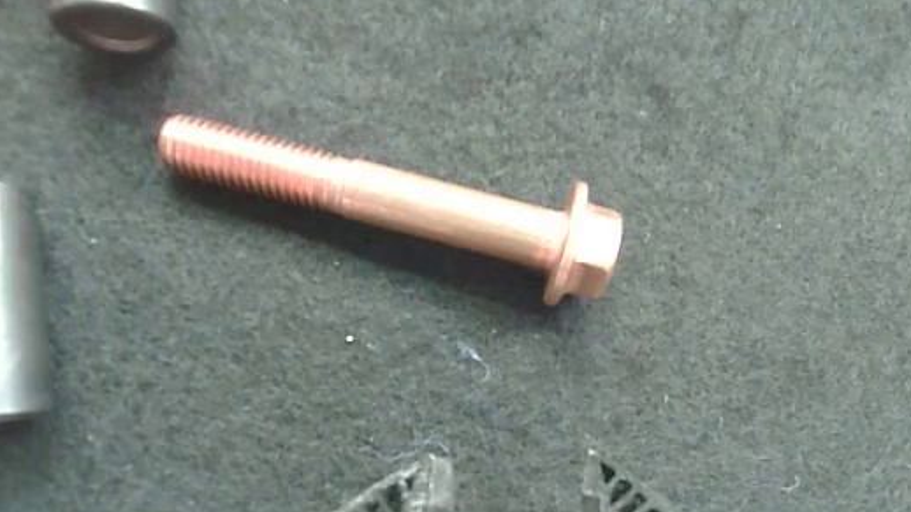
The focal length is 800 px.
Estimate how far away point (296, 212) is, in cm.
14.4
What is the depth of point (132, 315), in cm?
13.7
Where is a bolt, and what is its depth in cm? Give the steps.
Location: (396, 206)
Edge pixels: (209, 182), (617, 251)
Apparent size = sqrt((617 - 209)^2 + (251 - 182)^2) = 414 px
True size ≈ 7.2 cm
Distance from the camera = focal length * true size / apparent size = 800 * 7.2 / 414 = 13.9 cm
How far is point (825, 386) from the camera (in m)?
0.159
